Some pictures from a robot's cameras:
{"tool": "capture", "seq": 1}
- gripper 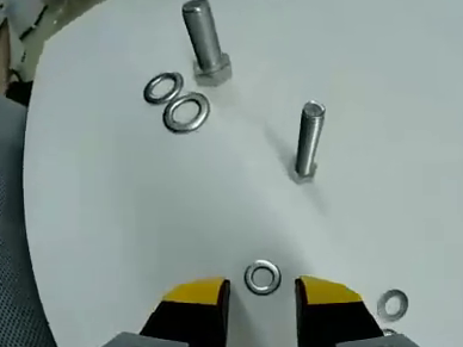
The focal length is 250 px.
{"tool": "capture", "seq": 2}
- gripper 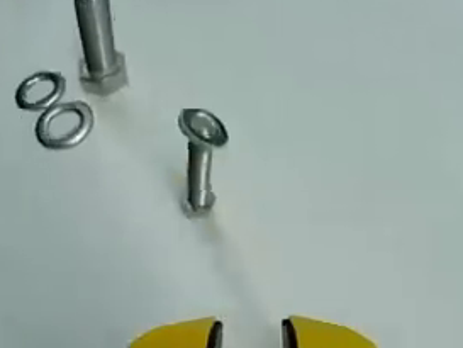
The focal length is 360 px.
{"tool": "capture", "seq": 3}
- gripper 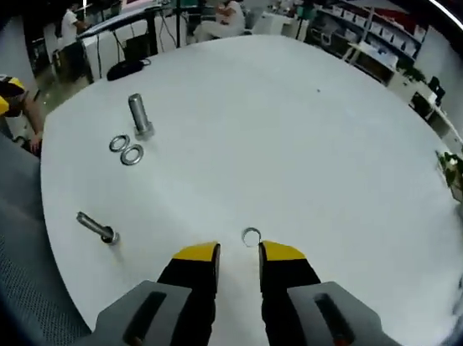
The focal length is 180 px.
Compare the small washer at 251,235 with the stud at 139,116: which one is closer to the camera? The small washer is closer to the camera.
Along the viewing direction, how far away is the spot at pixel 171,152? Looks like 22.7 cm.
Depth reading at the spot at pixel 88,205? 16.9 cm, roughly.
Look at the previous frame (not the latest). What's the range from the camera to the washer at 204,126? Looks like 12.4 cm.
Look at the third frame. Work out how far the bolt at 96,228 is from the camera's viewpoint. Approximately 12.0 cm.
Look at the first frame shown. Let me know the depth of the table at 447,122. It's about 14.3 cm away.
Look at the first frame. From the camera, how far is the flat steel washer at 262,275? Roughly 12.9 cm from the viewpoint.
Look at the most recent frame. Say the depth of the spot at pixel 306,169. Looks like 22.7 cm.
